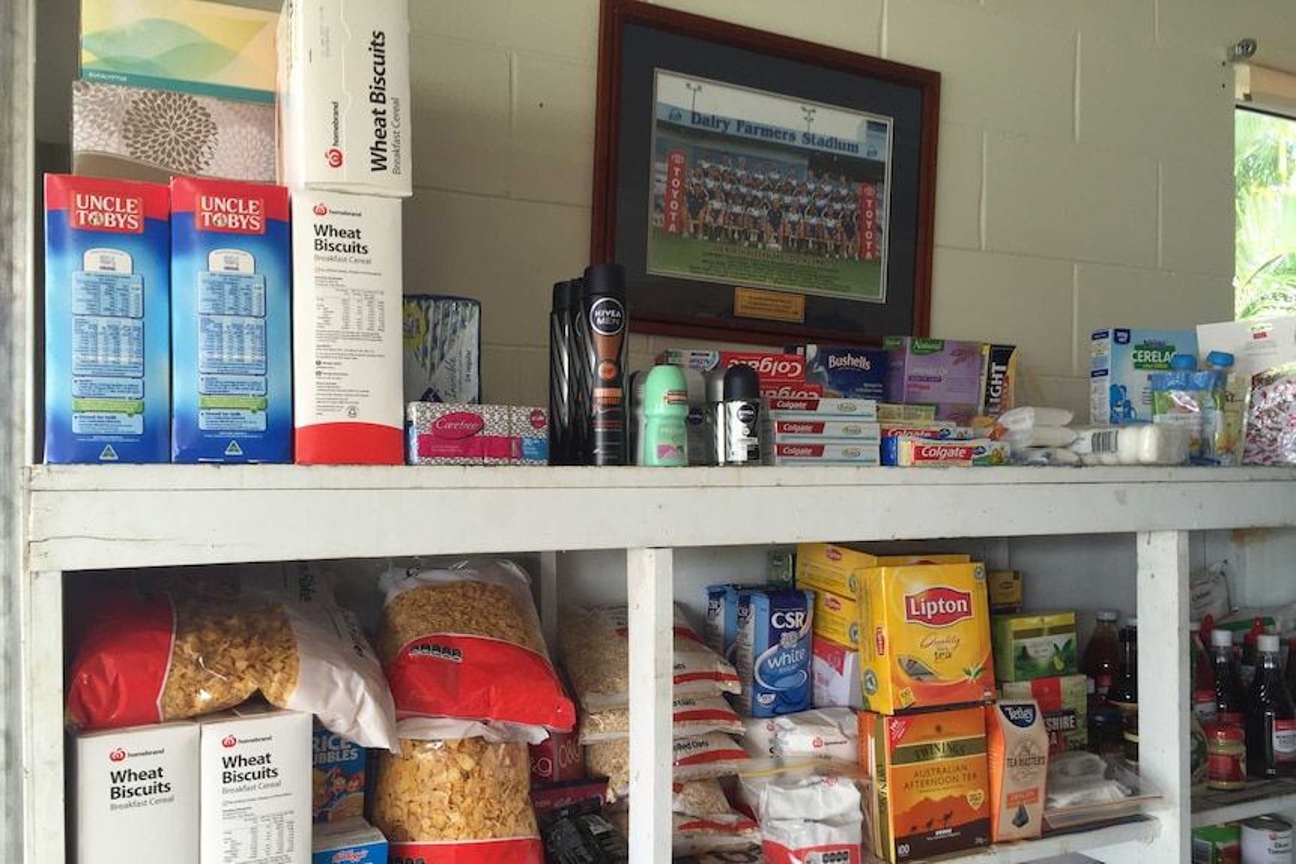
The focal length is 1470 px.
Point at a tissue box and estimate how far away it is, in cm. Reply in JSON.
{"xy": [169, 135], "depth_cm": 155.9}
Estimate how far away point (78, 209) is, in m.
1.44
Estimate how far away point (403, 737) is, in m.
1.66
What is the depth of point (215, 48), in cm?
161.6
